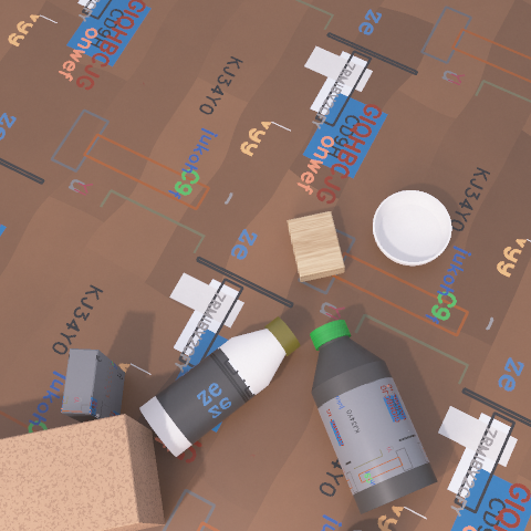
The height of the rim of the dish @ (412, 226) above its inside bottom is 16mm.
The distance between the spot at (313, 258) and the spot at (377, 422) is 154mm.
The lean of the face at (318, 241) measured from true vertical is 90 deg.
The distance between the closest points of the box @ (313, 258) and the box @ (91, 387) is 162mm.
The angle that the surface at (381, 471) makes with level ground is 15 deg.
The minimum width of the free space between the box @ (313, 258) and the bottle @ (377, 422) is 49mm.
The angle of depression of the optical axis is 72 deg.
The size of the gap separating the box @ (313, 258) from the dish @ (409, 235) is 30mm.
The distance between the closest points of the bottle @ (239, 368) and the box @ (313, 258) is 41mm.
